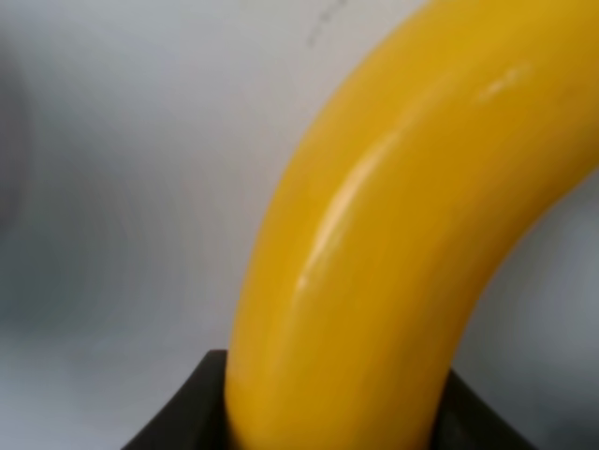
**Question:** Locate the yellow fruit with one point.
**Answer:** column 373, row 234

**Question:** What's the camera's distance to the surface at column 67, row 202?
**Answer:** 117 millimetres

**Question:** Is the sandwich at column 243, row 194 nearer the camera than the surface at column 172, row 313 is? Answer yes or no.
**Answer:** I don't see the sandwich anywhere in the frame.

